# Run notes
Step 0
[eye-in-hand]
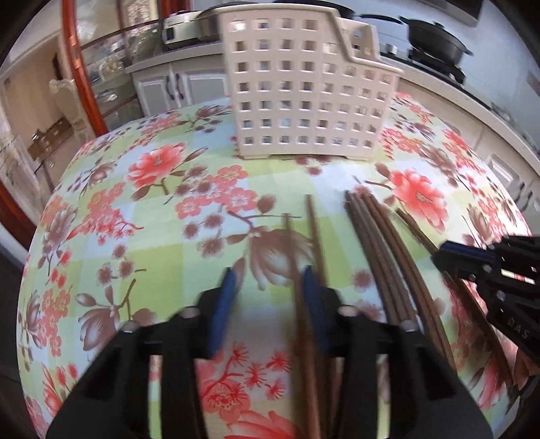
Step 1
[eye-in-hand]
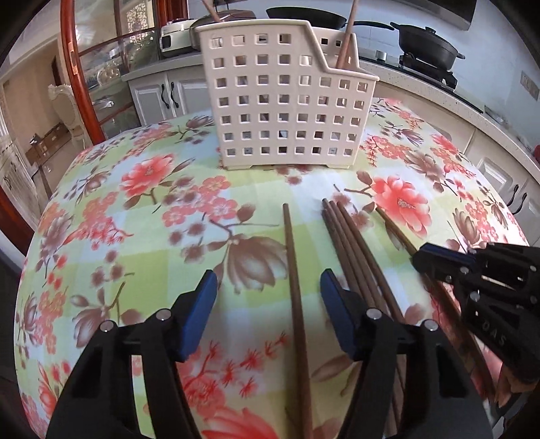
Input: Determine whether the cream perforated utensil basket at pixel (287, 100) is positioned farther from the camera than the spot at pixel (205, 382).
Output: yes
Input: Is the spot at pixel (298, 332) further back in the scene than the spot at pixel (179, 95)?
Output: no
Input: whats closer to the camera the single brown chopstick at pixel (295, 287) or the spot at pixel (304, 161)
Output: the single brown chopstick at pixel (295, 287)
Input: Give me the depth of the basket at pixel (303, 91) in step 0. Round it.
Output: 0.14 meters
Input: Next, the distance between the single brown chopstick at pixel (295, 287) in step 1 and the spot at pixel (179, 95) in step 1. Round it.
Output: 0.92 meters
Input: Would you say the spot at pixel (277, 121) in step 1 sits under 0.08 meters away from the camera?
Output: no
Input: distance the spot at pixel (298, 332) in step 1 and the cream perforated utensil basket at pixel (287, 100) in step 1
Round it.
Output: 0.18 meters
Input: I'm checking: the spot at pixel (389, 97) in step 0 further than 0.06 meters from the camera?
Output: yes
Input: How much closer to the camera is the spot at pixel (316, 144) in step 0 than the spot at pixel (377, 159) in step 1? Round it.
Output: 0.04 meters
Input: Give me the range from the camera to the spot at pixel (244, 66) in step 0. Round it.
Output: 0.13 meters
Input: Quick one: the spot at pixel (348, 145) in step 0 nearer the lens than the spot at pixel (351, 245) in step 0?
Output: no
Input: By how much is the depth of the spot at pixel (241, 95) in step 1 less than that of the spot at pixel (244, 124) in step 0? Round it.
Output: 0.02 meters
